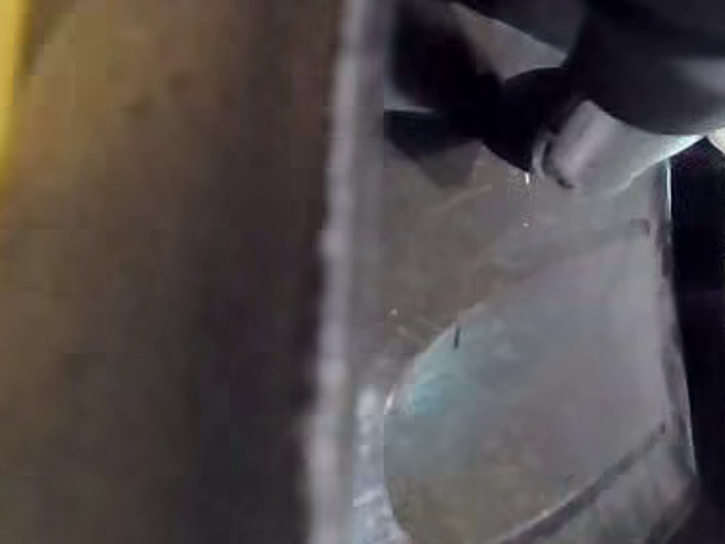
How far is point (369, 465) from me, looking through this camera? 12.5 centimetres.
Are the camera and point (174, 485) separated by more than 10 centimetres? No.
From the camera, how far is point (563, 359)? 17.1 centimetres.
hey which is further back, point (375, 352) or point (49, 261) Point (375, 352).
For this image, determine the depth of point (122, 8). 7.4 centimetres.
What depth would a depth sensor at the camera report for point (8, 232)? 7.3 centimetres.
